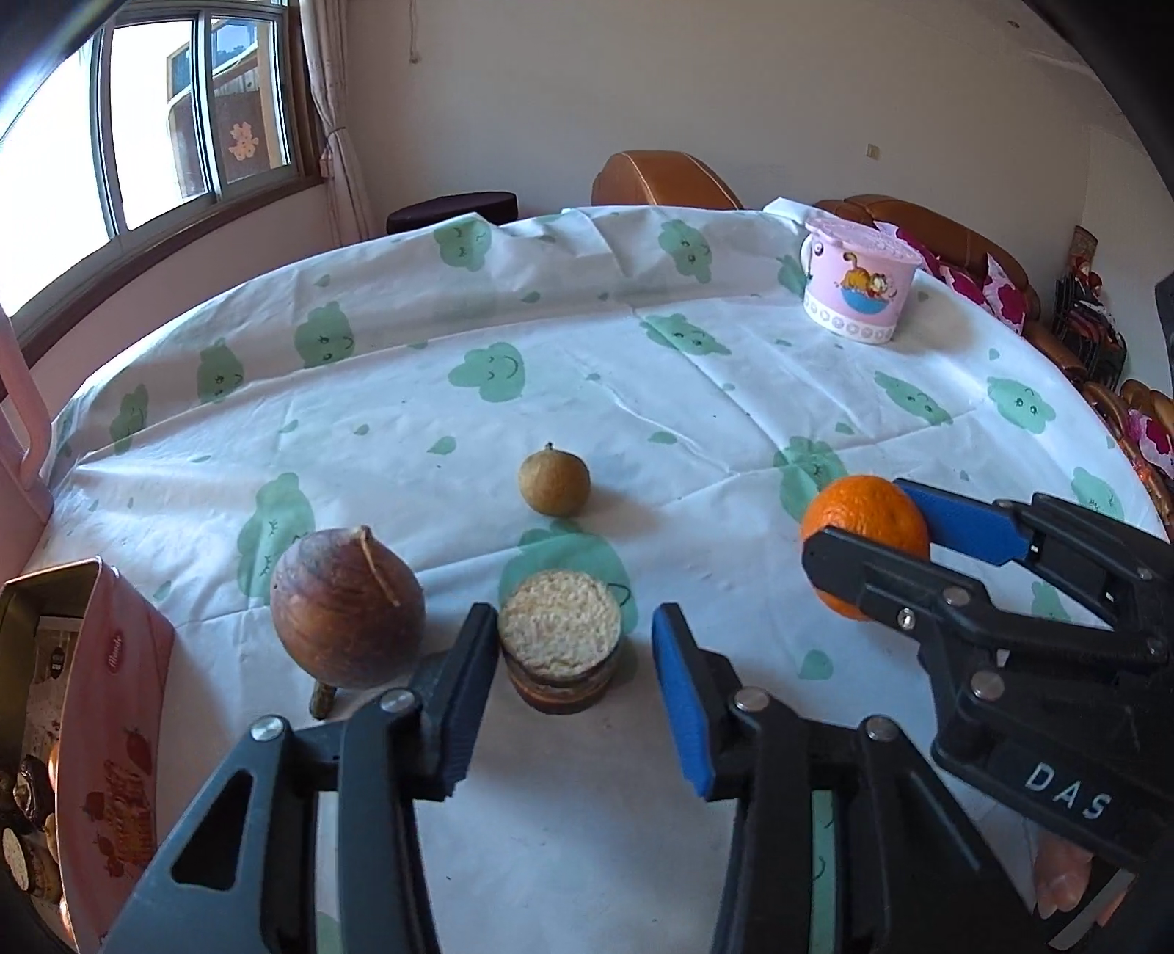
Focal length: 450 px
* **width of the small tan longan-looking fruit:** 1.1 inches
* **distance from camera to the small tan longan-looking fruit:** 6.3 inches
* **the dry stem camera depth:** 4.6 inches
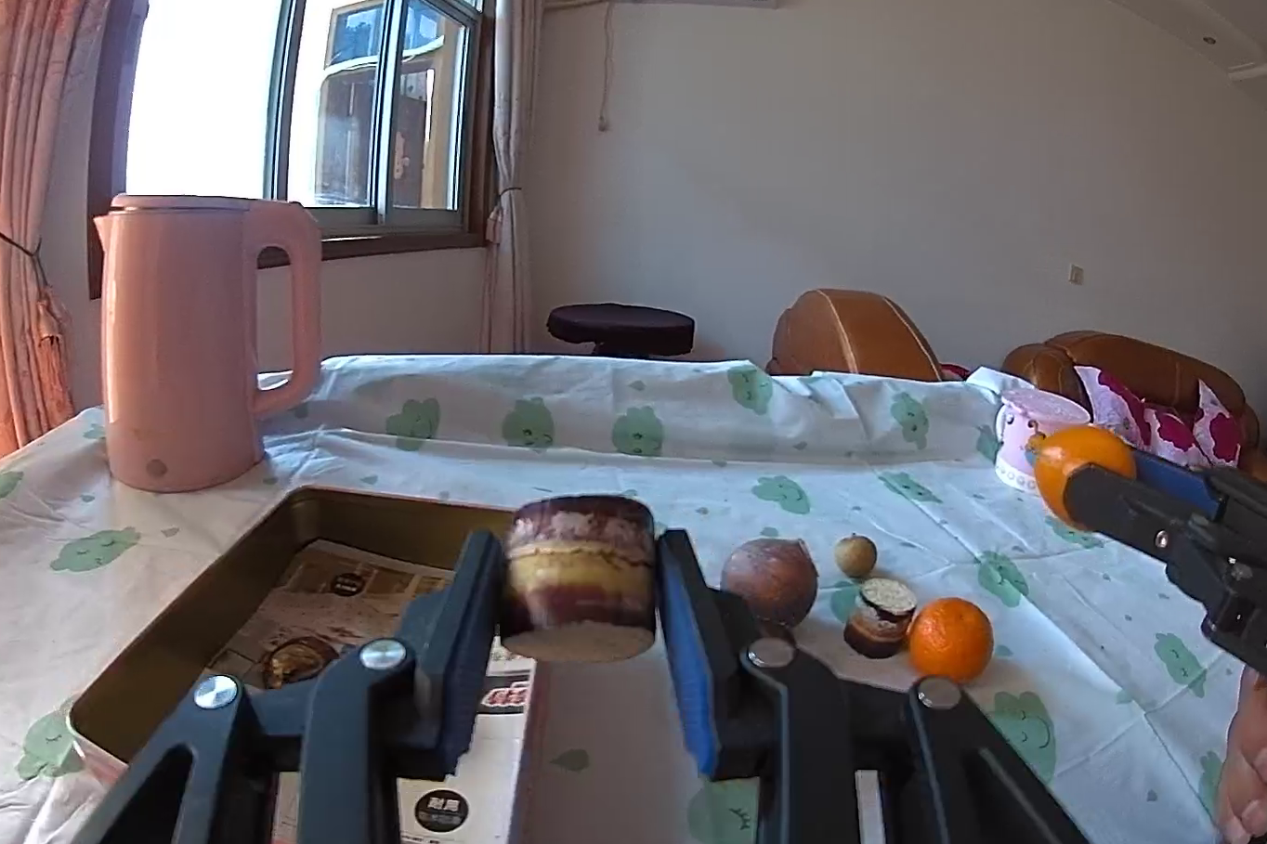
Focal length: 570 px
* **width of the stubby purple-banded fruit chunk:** 1.1 inches
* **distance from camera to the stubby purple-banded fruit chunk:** 4.0 inches
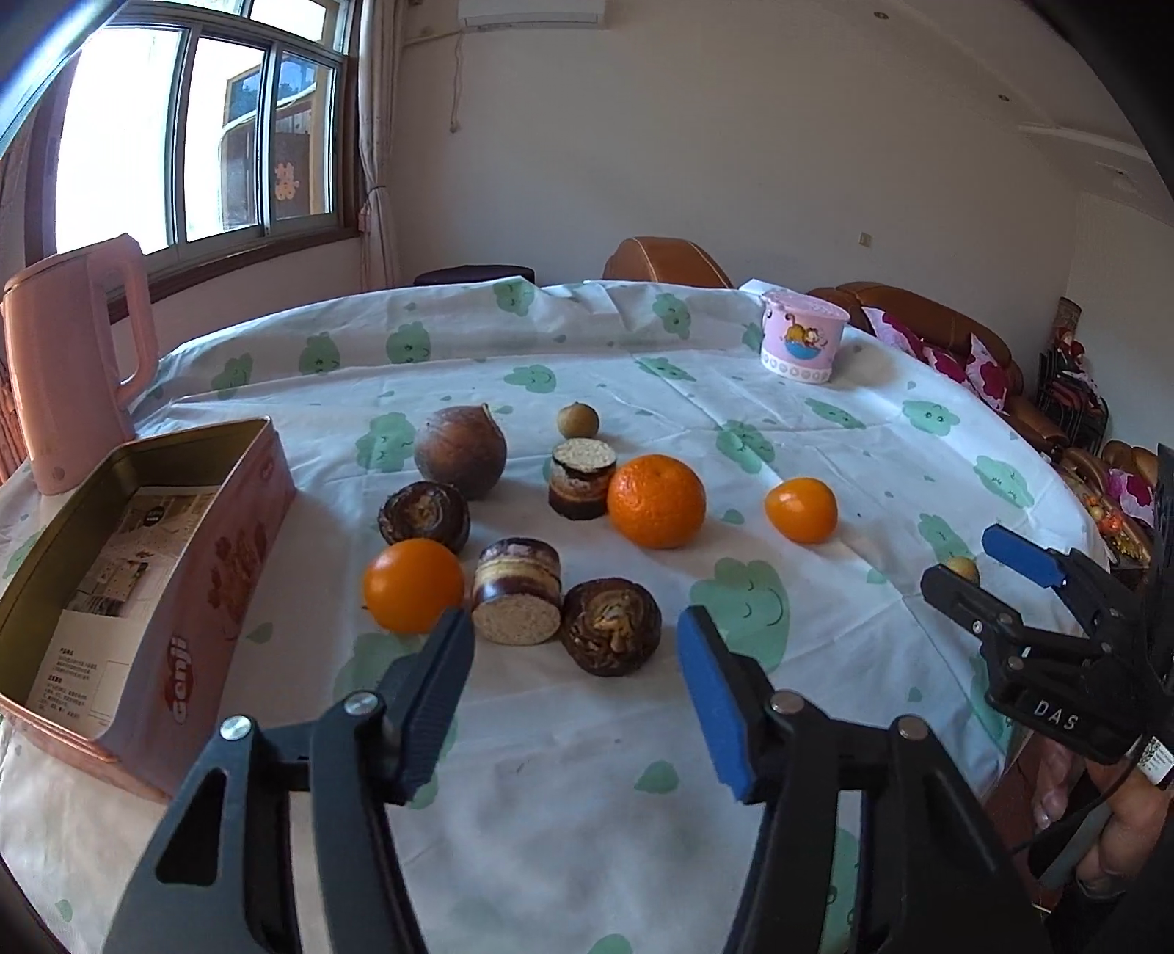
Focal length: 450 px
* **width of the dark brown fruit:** 1.4 inches
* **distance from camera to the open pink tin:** 5.5 inches
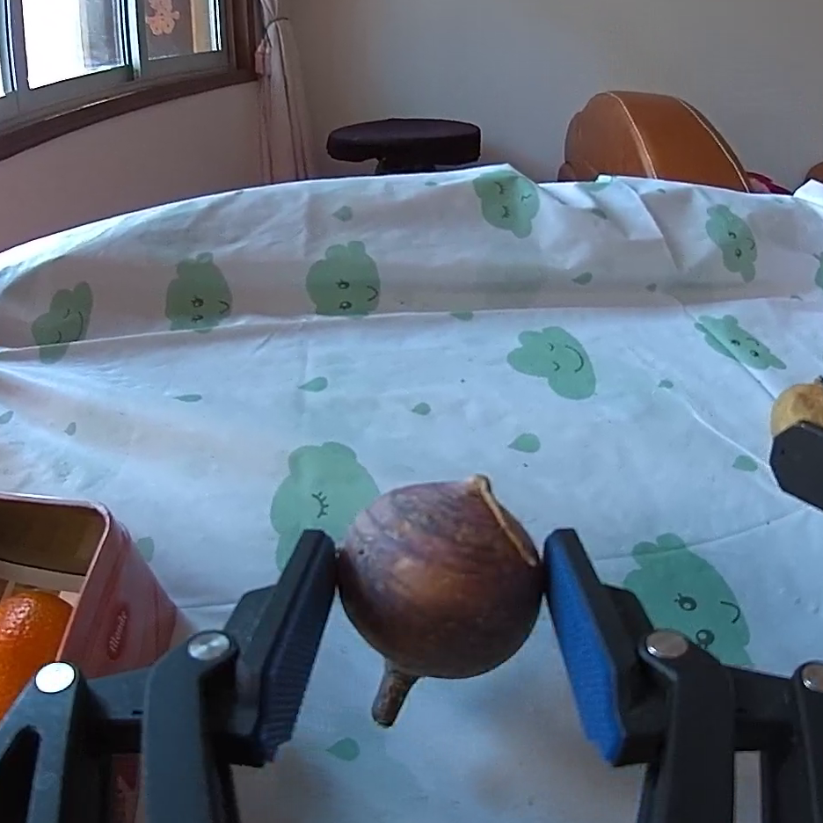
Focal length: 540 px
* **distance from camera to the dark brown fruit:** 4.1 inches
